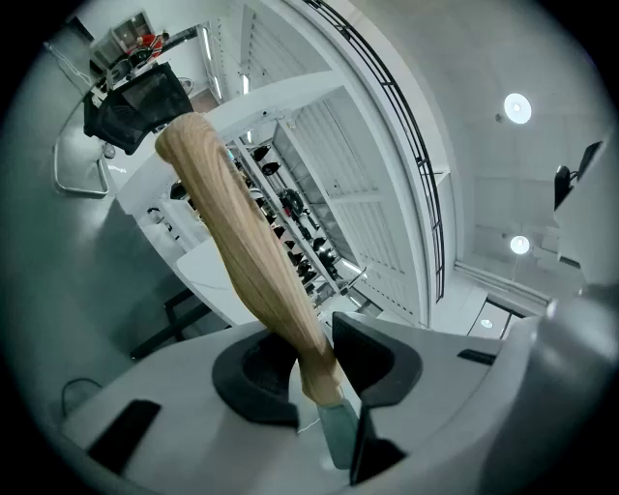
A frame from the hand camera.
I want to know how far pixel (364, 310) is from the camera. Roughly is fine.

16 feet.

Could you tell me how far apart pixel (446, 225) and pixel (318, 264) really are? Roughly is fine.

11 feet.

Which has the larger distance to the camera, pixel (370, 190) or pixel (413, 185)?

Pixel (370, 190).

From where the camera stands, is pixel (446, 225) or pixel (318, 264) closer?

Pixel (318, 264).

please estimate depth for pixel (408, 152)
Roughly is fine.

5 feet.

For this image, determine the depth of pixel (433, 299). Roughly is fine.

9 feet.

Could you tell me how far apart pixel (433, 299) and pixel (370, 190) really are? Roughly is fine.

9 feet.

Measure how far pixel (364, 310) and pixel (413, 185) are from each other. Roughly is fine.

15 feet.

